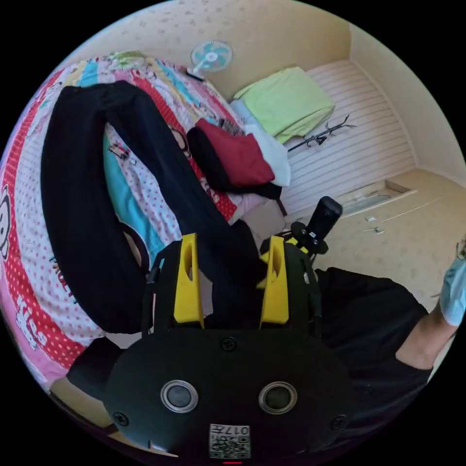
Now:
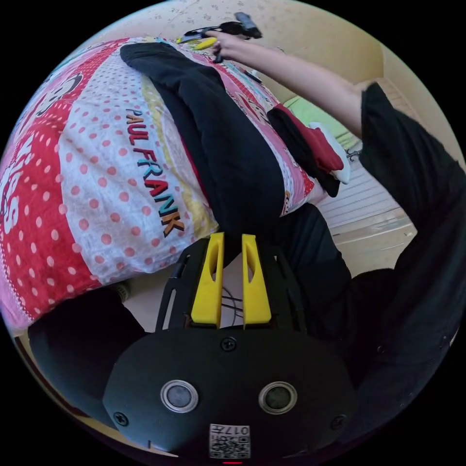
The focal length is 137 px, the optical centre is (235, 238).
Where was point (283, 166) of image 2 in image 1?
hidden
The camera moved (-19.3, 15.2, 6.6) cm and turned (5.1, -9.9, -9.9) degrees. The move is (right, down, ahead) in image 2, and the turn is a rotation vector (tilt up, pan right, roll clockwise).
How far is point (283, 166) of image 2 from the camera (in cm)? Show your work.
In image 1: hidden, so can't triangulate
Estimated depth ≈ 32.5 cm
